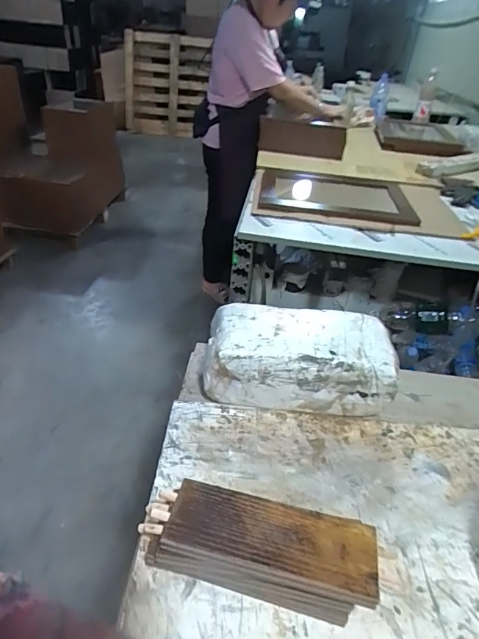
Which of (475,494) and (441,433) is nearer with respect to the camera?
(475,494)

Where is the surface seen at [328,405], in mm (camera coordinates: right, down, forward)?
(117, 113, 566)

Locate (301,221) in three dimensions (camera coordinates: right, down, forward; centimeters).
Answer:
(17.8, -28.2, 123.6)

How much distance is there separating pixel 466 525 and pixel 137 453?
1.288 m

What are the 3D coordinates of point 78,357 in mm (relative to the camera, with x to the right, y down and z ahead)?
(-793, 187, 2126)

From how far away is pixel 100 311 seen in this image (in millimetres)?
2519

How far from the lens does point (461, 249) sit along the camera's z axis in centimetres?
113.7

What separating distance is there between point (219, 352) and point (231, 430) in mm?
102

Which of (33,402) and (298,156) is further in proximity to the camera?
(33,402)

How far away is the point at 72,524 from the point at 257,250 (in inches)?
41.37

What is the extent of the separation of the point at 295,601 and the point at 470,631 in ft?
0.525

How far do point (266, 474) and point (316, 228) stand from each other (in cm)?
82.9

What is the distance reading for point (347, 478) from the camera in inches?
19.89

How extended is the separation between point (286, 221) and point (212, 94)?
835mm

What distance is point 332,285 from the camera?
1506mm

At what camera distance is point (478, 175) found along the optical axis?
1.597m

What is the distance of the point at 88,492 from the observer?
1.454 m

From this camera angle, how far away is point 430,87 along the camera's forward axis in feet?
7.051

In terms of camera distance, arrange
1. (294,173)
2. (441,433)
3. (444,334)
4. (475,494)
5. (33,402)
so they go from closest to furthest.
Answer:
(475,494), (441,433), (444,334), (294,173), (33,402)

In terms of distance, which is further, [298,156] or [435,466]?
[298,156]

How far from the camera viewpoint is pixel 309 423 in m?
0.569

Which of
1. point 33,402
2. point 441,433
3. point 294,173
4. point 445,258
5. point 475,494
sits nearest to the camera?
point 475,494

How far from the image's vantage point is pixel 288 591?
0.372 m
